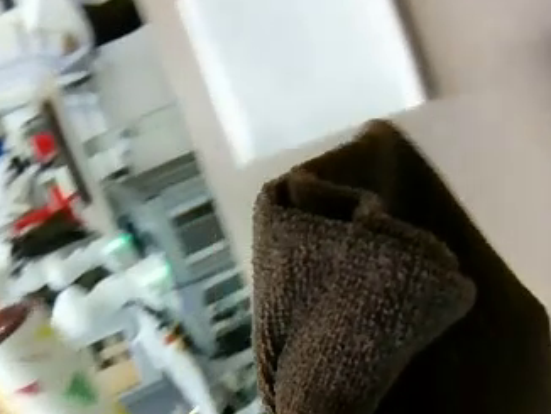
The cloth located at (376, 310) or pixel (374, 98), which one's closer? the cloth located at (376, 310)
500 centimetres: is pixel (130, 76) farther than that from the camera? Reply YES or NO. NO
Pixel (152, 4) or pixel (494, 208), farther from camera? pixel (152, 4)
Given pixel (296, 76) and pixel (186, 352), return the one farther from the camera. pixel (186, 352)
